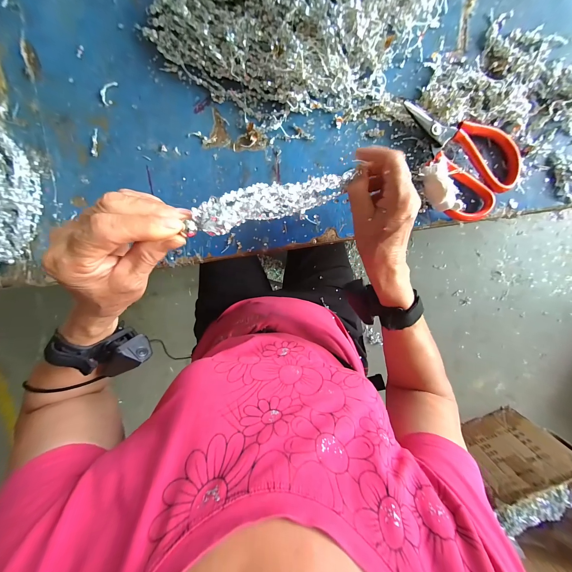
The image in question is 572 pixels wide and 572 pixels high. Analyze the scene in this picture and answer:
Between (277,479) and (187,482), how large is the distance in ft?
0.209

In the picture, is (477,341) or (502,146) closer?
(502,146)

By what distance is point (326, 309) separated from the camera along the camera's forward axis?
0.477 m

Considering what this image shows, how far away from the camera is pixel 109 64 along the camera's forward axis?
1.026 ft

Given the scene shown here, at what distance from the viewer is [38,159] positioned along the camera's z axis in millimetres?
337

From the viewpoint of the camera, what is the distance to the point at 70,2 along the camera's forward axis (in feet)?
1.001

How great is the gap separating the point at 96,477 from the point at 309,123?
1.388ft

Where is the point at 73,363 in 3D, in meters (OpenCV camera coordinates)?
(-0.203, 0.074, 0.230)

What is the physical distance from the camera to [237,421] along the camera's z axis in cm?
20.8

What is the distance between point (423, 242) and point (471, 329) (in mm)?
451

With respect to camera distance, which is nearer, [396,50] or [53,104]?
[396,50]

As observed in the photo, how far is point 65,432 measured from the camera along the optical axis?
256 millimetres

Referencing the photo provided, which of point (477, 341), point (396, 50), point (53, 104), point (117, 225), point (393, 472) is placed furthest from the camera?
point (477, 341)

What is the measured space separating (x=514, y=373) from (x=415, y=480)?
1.341m

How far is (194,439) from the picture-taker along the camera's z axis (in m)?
0.194

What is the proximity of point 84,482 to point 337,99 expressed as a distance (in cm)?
46.1

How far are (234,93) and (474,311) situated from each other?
3.958 feet

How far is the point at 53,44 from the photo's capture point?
1.029ft

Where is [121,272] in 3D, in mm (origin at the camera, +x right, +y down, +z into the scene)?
(-120, -10, 176)

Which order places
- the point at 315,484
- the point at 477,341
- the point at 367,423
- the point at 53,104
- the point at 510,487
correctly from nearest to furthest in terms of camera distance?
the point at 315,484 → the point at 367,423 → the point at 53,104 → the point at 510,487 → the point at 477,341

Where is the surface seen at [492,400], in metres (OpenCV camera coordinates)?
(0.946, 0.523, 1.106)

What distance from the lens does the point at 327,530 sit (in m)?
0.149

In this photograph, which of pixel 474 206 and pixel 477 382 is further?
pixel 477 382
